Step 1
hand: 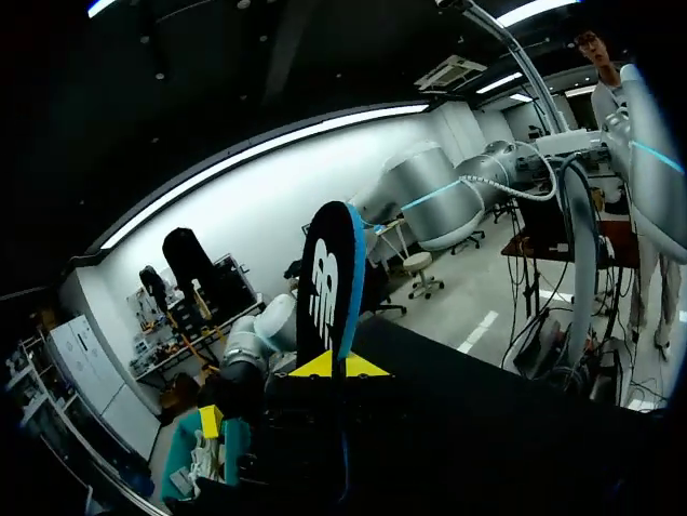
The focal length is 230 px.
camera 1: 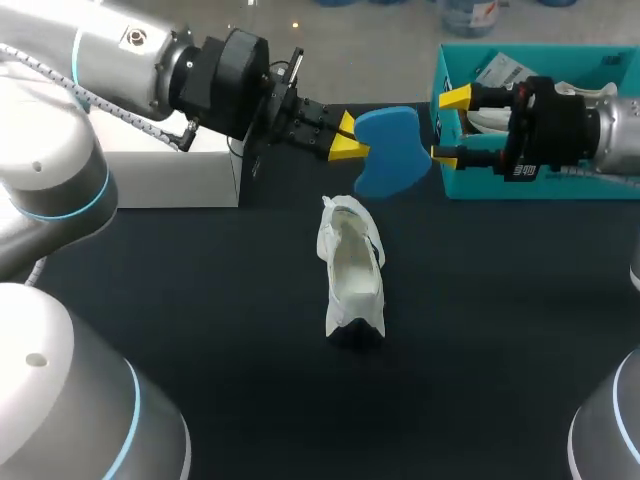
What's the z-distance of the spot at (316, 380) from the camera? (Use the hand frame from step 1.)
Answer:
0.08 metres
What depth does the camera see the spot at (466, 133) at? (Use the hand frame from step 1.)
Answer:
3.74 metres
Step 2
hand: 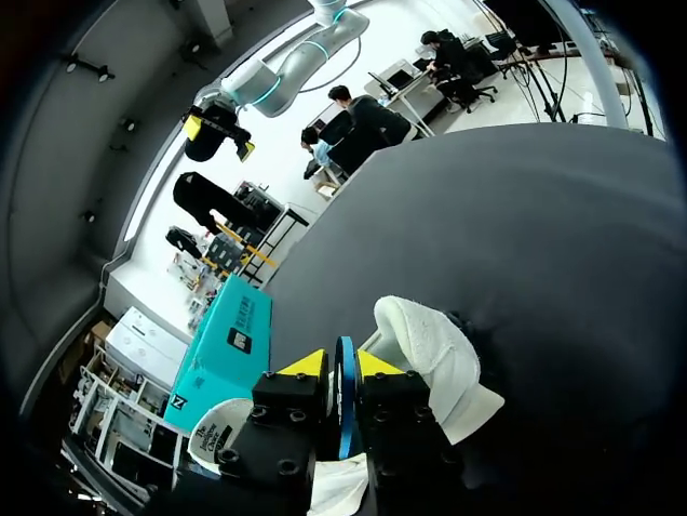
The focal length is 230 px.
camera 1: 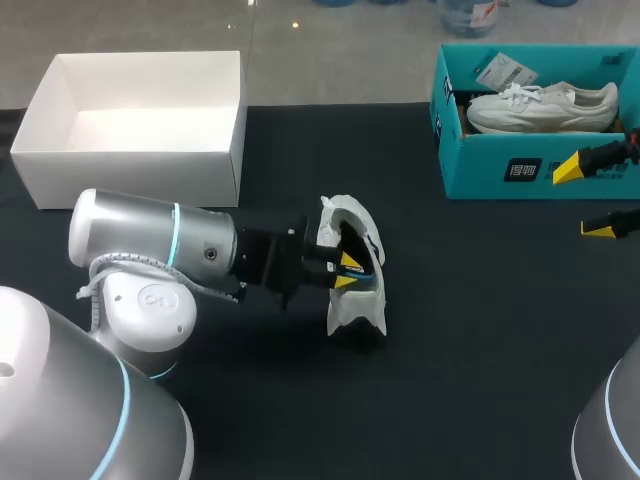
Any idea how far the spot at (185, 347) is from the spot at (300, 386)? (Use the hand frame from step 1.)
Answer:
3.10 metres
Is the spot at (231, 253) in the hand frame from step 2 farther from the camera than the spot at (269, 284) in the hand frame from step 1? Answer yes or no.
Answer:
No
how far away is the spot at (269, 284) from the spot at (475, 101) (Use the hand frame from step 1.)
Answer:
5.77 metres
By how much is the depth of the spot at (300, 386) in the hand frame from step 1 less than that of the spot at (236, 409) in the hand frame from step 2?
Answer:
0.04 metres
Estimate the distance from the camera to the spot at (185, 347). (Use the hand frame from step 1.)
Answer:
2.21 metres
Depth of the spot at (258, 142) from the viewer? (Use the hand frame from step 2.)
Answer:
2.65 metres
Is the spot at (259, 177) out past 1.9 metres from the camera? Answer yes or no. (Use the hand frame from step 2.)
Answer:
Yes
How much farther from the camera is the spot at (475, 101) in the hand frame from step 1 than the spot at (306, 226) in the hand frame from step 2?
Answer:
0.70 metres
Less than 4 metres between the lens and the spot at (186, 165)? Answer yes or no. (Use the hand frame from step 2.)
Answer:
Yes
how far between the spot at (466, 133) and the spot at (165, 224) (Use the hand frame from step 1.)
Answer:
5.64 metres
